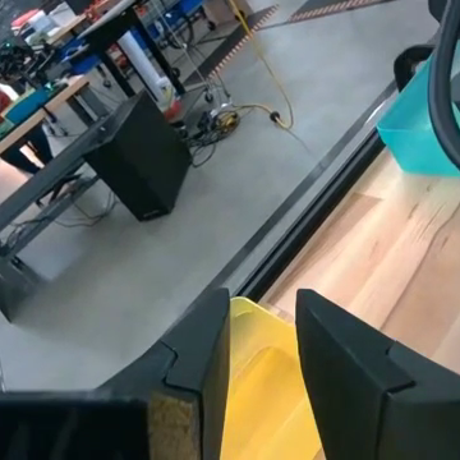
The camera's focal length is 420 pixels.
Q1. Before grasping the yellow tray near [271, 433], does the gripper need to go left? Write 1 for yes and 0 for no.
A1. 0

Q2. If we only count the gripper's forward direction, how far is the yellow tray near [271, 433] from the fingertips? Roughly is fine.
A2. Roughly 169mm.

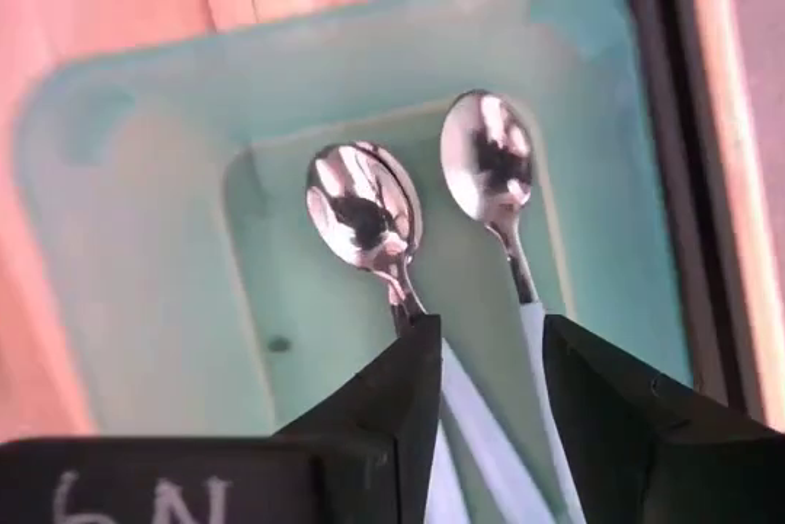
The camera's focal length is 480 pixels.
Q3. Before grasping the teal plastic tray near [172, 133], does the gripper need to go left? Write 1 for yes and 0 for no.
A3. 1

Q4. If we only count the gripper's forward direction, how far is the teal plastic tray near [172, 133] from the fingertips? Roughly is fine.
A4. Roughly 68mm.

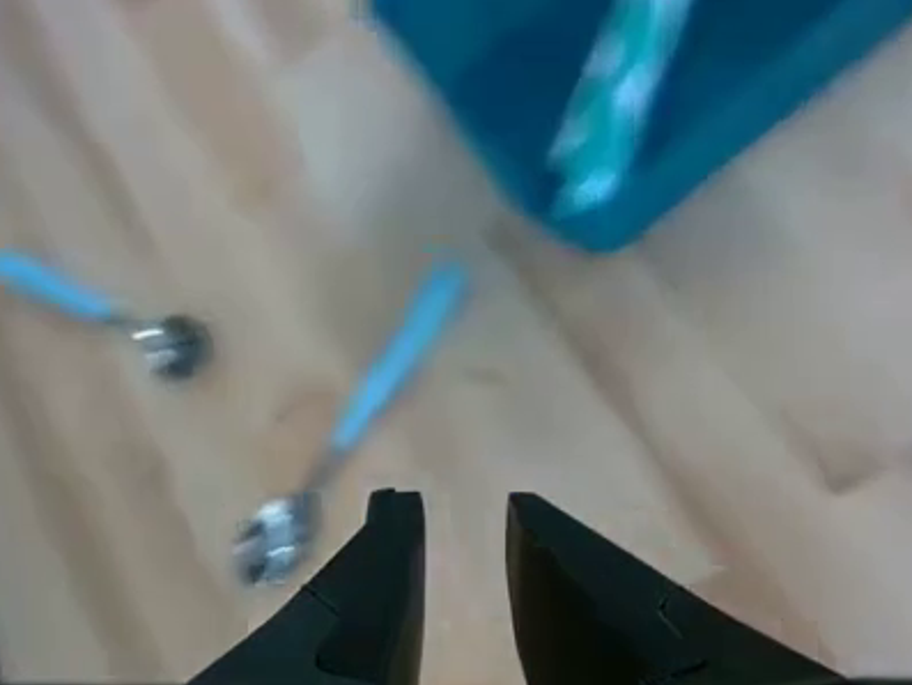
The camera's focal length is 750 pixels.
Q5. Before grasping the blue-handled spoon near [283, 525], does the gripper need to go left? Write 1 for yes and 0 for no.
A5. 1

Q6. If we only count the gripper's forward direction, how far is the blue-handled spoon near [283, 525] from the fingertips? Roughly is fine.
A6. Roughly 178mm.

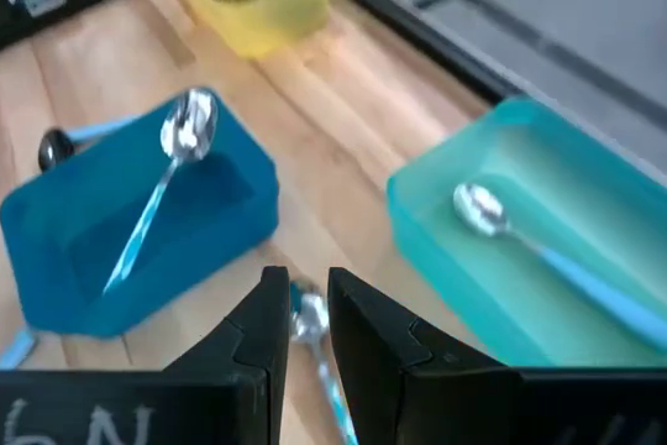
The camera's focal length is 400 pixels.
Q7. Before grasping the light blue handle near [635, 315], does the gripper need to go left? Write 1 for yes and 0 for no.
A7. 0

Q8. If we only count the gripper's forward direction, how far is the light blue handle near [635, 315] from the fingertips? Roughly is fine.
A8. Roughly 109mm.

